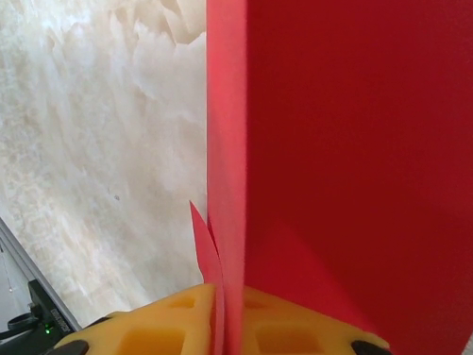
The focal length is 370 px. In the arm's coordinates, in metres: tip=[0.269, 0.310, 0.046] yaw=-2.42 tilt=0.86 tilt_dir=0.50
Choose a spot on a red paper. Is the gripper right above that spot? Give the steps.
Red paper: pixel (364, 48)
Spot straight below the gripper: (266, 275)
Offset right in the image ≈ 0.019 m
Offset up in the image ≈ 0.061 m
Image right, in the arm's axes = (cos(yaw), sin(yaw)) = (cos(-2.42), sin(-2.42)) = (-0.751, -0.661)
Image up, in the arm's axes = (-sin(yaw), cos(yaw)) = (0.661, -0.751)
Move = offset right * image right + offset up * image up = 0.019 * (-0.751, -0.661) + 0.061 * (0.661, -0.751) = (0.026, -0.058) m
New position = tip + move = (0.269, 0.310) + (0.026, -0.058) = (0.295, 0.252) m
Length of the move = sqrt(0.026^2 + (-0.058)^2) = 0.064 m
Lined up (within 0.02 m)? 0.064 >= 0.02, so no
